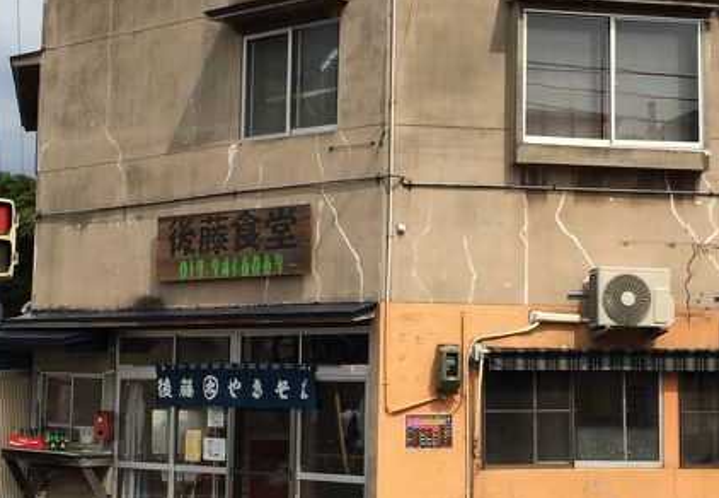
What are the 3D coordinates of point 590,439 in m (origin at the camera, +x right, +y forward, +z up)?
(2.54, 12.68, -2.09)

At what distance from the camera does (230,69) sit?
552 inches

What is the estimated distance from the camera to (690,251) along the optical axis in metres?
12.9

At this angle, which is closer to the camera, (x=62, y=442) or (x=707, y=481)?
(x=707, y=481)

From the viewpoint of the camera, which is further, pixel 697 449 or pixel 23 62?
pixel 23 62

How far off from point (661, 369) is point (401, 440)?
303cm

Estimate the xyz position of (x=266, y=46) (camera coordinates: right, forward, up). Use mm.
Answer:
(-1119, 13896, 2430)

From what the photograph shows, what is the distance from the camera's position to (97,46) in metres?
15.4

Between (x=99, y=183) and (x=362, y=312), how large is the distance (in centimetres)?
488

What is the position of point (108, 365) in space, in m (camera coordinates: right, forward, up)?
(-3.30, 15.06, -1.53)

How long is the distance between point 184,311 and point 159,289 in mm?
760

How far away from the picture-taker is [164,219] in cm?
1431

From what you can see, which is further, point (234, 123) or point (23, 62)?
point (23, 62)

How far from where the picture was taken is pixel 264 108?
13.8 meters

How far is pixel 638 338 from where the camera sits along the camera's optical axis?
12.8 m

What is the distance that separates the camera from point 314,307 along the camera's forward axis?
41.0ft

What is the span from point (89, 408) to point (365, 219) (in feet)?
17.4

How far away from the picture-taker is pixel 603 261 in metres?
12.8

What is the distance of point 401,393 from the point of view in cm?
1217

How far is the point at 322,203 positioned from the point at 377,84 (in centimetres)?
147

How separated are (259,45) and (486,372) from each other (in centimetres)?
481
